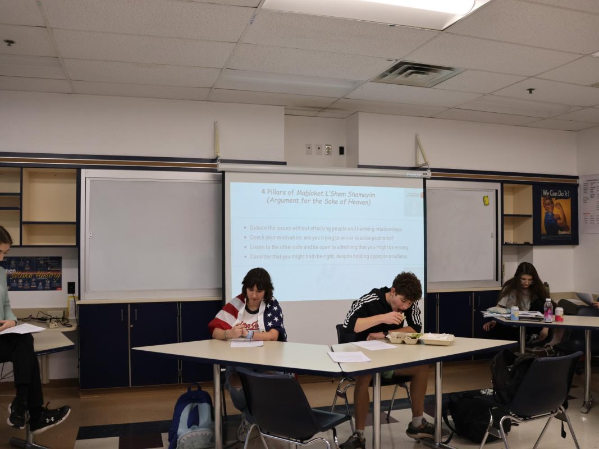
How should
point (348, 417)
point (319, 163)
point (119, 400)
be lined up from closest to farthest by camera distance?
point (348, 417)
point (119, 400)
point (319, 163)

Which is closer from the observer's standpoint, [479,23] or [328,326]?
[479,23]

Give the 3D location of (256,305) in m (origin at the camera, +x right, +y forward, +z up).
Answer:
(-0.32, 3.86, -0.59)

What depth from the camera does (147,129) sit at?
5.26m

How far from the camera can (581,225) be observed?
6.67m

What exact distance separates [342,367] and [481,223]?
3.93m

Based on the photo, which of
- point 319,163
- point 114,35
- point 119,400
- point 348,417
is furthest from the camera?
point 319,163

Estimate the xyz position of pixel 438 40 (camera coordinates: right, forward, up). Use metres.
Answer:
(0.98, 3.69, 1.30)

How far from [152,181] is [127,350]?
1.66 meters

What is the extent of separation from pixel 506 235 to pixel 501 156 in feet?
3.44

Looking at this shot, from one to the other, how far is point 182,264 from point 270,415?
282 centimetres

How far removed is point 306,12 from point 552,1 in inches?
57.1

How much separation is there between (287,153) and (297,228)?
100 centimetres

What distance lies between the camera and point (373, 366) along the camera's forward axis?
9.73 feet

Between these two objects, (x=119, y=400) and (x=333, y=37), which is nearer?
(x=333, y=37)

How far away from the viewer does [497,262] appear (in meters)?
6.31

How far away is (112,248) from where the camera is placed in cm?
511

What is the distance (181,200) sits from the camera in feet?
17.4

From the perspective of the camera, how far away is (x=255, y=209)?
528 cm

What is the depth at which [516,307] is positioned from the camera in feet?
15.7

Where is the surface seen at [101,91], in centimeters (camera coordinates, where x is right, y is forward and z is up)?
(-188, 503, 126)

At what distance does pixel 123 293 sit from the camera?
513 centimetres

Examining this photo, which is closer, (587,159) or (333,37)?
(333,37)
